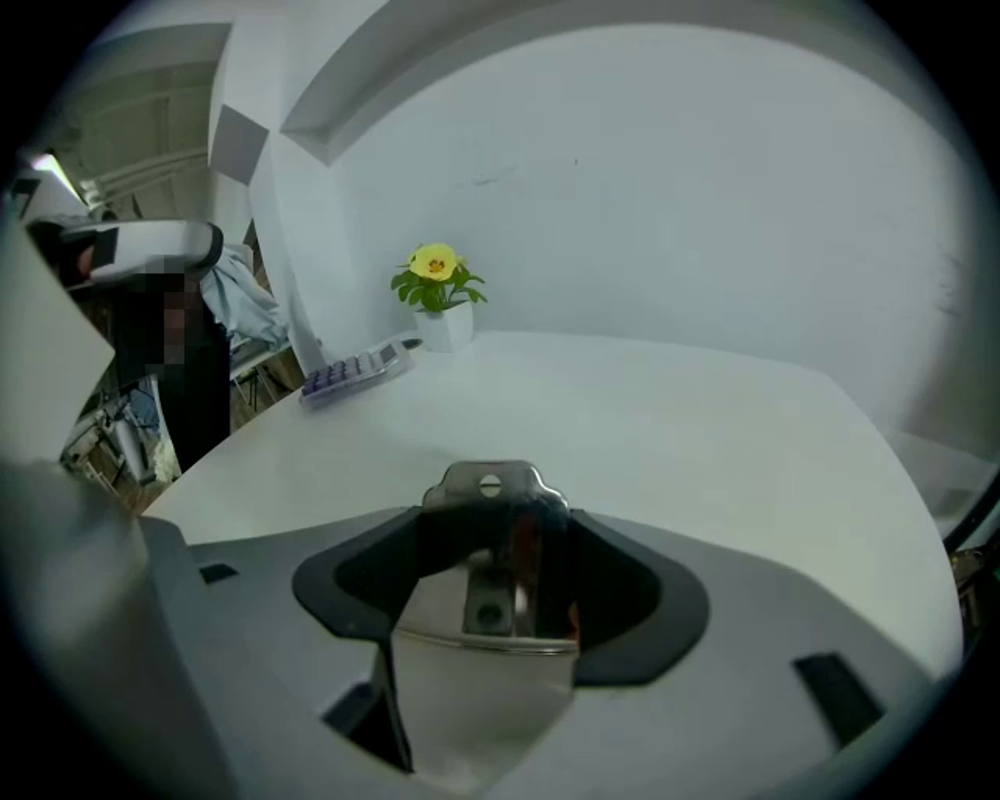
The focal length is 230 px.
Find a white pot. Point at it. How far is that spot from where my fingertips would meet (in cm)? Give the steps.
Where the fingertips would meet: at (488, 506), depth ≈ 10.7 cm
White pot: at (446, 332), depth ≈ 32.4 cm
Forward = object depth - fingertip depth = 32.4 - 10.7 = 21.7 cm
Right of the fingertips ≈ -7.4 cm
Down from the fingertips ≈ -14.4 cm
Total distance = √(forward² + right² + down²) = √(21.7² + (-7.4)² + (-14.4)²) = 27.1 cm
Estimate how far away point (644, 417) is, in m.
0.19
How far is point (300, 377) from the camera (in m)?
1.53
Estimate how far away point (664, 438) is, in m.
0.17
